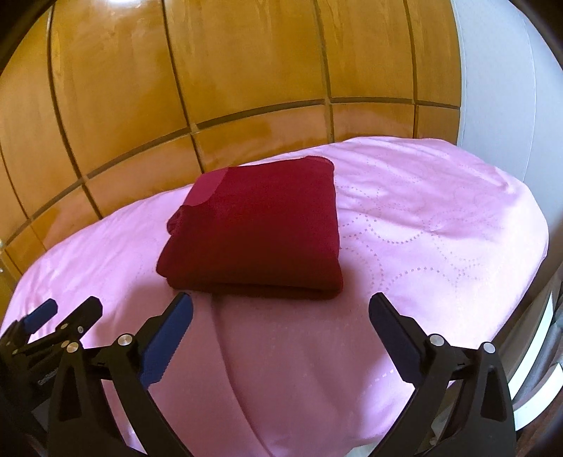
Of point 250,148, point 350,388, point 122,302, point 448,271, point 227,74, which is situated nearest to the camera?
point 350,388

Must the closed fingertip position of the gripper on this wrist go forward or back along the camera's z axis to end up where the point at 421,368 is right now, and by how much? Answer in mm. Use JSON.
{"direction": "back", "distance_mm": 73}

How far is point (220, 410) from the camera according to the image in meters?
0.135

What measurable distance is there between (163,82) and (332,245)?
531mm

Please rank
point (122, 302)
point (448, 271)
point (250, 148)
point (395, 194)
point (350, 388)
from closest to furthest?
point (350, 388) < point (448, 271) < point (122, 302) < point (395, 194) < point (250, 148)

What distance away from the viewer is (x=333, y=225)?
24.1 cm

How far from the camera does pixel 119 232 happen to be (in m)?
0.390

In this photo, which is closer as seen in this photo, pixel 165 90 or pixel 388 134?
pixel 165 90

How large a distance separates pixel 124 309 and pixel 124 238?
19.4 centimetres

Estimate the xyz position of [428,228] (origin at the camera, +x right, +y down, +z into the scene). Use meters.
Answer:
(0.213, -0.007, 0.260)

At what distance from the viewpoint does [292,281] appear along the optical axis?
0.203 m

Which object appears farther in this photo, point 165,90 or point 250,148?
point 250,148

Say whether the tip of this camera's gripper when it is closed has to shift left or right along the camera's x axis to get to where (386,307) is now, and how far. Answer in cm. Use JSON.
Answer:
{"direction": "right", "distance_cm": 5.0}

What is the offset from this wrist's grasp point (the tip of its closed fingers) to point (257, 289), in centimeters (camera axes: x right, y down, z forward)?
(-2.5, 2.3, 9.8)

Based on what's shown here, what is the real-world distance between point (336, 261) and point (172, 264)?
178 millimetres

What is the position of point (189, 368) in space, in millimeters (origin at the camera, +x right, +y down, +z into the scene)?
(-89, 134, 170)

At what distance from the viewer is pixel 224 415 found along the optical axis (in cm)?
13.2

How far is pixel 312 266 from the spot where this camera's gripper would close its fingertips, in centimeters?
8.2

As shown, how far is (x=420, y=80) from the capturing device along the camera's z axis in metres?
0.509

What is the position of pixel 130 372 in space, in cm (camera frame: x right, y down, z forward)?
(-4.9, 4.6, 4.8)

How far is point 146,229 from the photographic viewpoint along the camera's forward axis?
0.376 meters

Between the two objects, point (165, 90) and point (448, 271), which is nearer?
point (448, 271)

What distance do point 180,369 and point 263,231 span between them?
0.175 m

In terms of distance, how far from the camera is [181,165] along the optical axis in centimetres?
52.3

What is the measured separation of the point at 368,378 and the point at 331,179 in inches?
11.02

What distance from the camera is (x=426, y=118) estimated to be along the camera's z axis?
2.011 feet

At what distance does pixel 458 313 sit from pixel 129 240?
530 millimetres
